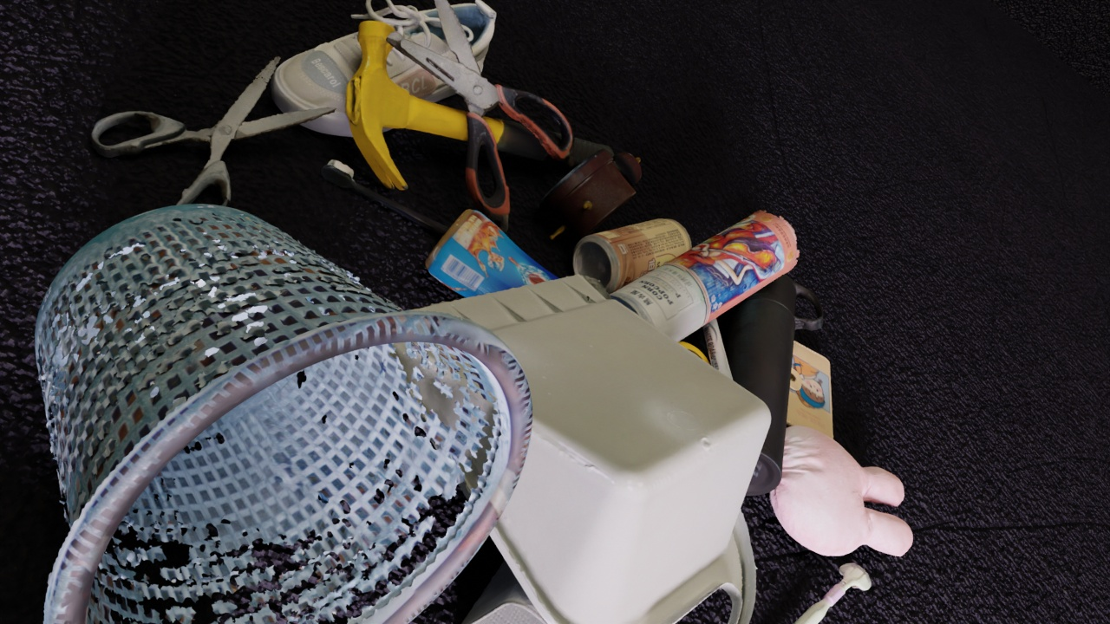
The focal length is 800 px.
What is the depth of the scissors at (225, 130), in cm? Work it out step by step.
Edge pixels: (92, 141), (331, 108)
Physical size across the view ≈ 18.1 cm
Apparent size = sqrt((331 - 92)^2 + (141 - 108)^2) = 241 px
Depth = focal length * physical size / apparent size = 800 * 18.1 / 241 = 60.1 cm
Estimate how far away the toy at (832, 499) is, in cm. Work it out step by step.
Edge pixels: (769, 493), (904, 493)
Physical size across the view ≈ 12.4 cm
Apparent size = 904 - 769 = 135 px
Depth = focal length * physical size / apparent size = 800 * 12.4 / 135 = 73.5 cm
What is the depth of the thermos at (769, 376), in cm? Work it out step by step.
Edge pixels: (749, 297), (778, 484)
Physical size across the view ≈ 17.9 cm
Apparent size = sqrt((778 - 749)^2 + (484 - 297)^2) = 189 px
Depth = focal length * physical size / apparent size = 800 * 17.9 / 189 = 75.8 cm
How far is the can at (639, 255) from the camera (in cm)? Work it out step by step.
Edge pixels: (575, 274), (675, 220)
Physical size across the view ≈ 10.8 cm
Apparent size = sqrt((675 - 575)^2 + (274 - 220)^2) = 114 px
Depth = focal length * physical size / apparent size = 800 * 10.8 / 114 = 75.8 cm
